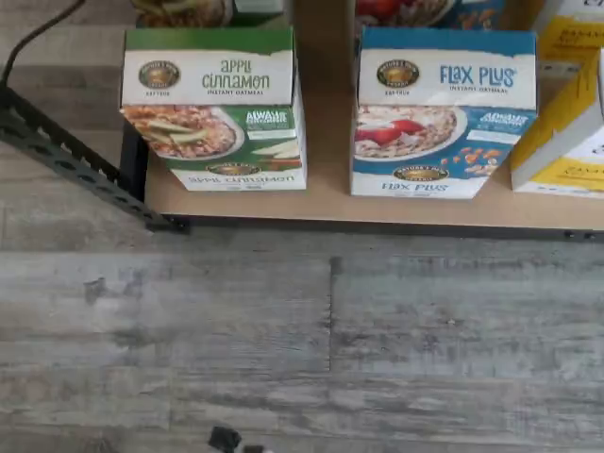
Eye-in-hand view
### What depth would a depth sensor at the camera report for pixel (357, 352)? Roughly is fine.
647 millimeters

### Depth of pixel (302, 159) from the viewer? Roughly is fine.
518 millimeters

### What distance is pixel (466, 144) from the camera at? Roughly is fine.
454 millimeters

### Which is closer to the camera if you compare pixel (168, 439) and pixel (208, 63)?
Pixel (208, 63)

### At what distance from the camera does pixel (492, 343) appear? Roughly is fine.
641 millimeters

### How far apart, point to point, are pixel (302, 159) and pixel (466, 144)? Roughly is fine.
146 millimeters

